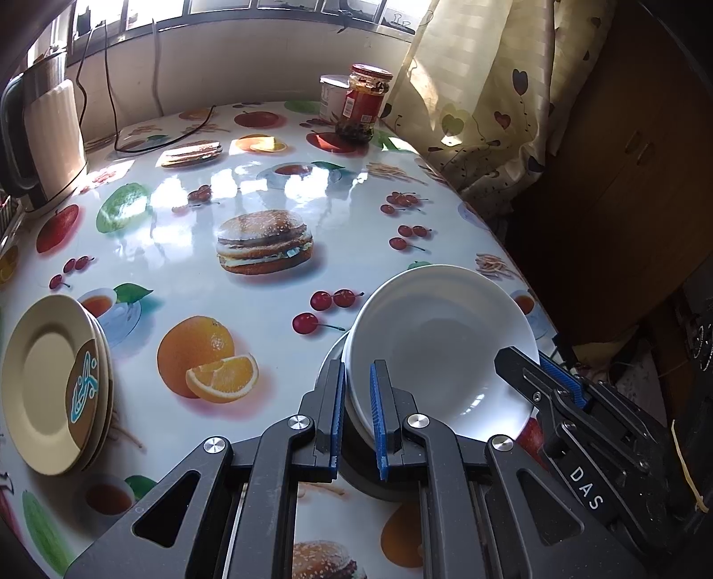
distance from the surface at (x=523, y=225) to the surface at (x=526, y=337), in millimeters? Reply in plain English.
The estimated distance from the surface at (x=526, y=337) to the surface at (x=523, y=225) is 942mm.
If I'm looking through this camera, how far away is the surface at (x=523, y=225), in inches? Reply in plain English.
The surface at (x=523, y=225) sits 33.7in from the camera.
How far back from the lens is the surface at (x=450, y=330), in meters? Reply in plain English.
The surface at (x=450, y=330) has a depth from the camera of 0.155m.
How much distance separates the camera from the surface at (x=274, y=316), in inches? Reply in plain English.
The distance between the lens and the surface at (x=274, y=316) is 8.3in.
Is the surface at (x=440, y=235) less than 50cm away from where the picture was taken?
Yep.
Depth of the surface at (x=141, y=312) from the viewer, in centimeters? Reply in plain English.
Relative to the camera, the surface at (x=141, y=312) sits at a depth of 17.7cm.
